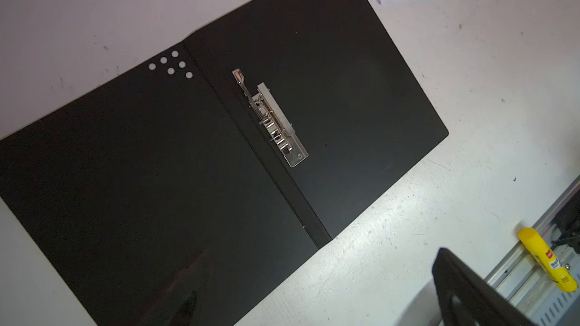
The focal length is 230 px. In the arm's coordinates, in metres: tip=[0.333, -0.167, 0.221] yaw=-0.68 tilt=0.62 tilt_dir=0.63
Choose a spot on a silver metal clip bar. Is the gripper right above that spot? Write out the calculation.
Silver metal clip bar: at (274, 120)
Where the gripper would land: (285, 199)
Gap right in the image: about -0.017 m
Gap up in the image: about 0.096 m
Image right, in the arm's axes = (cos(yaw), sin(yaw)) = (cos(-0.68), sin(-0.68)) = (0.778, -0.629)
Image up, in the arm's axes = (-sin(yaw), cos(yaw)) = (0.629, 0.778)
Move = gap right * image right + gap up * image up = -0.017 * (0.778, -0.629) + 0.096 * (0.629, 0.778) = (0.047, 0.085) m
Target = tip + move = (0.333, -0.167) + (0.047, 0.085) = (0.380, -0.082) m
Length of the move = sqrt(0.047^2 + 0.085^2) = 0.097 m
Lined up (within 0.02 m)? 0.097 >= 0.02, so no
